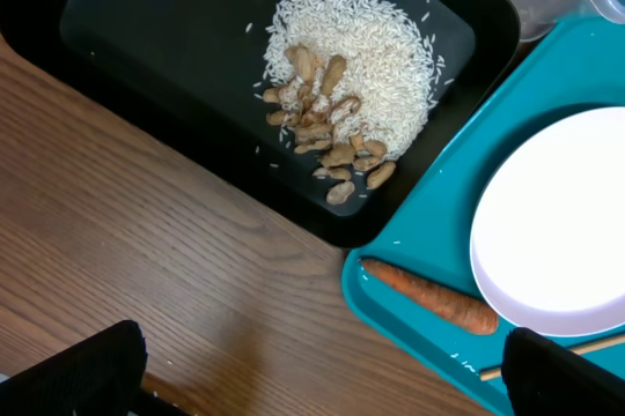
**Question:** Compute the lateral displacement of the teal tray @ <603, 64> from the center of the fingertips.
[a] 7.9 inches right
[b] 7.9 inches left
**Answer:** a

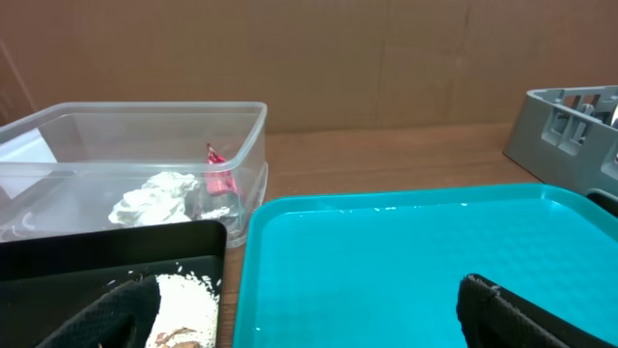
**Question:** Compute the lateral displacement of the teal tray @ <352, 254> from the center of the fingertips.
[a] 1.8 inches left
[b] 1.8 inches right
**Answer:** b

